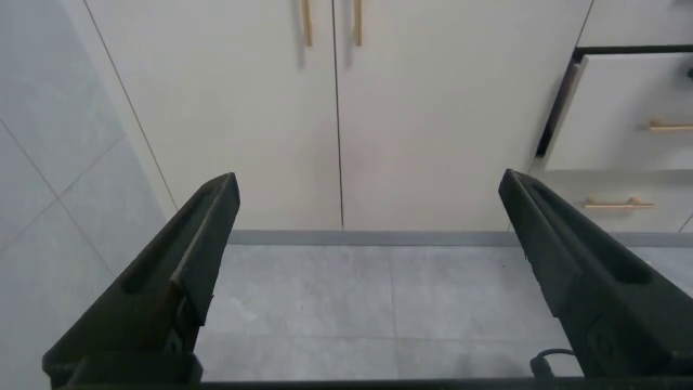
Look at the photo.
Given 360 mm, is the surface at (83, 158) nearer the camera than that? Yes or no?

No.

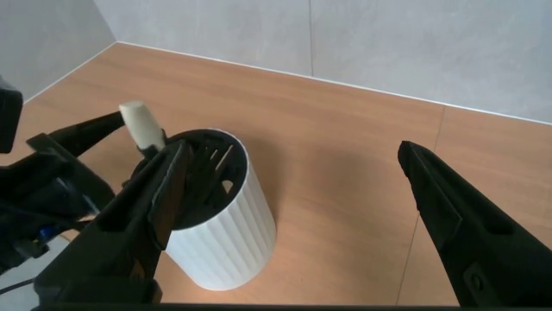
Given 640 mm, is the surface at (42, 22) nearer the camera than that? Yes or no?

No.

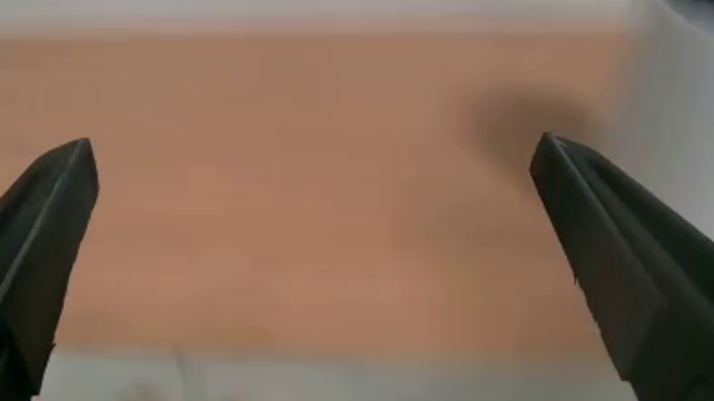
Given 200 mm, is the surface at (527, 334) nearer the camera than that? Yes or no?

No.

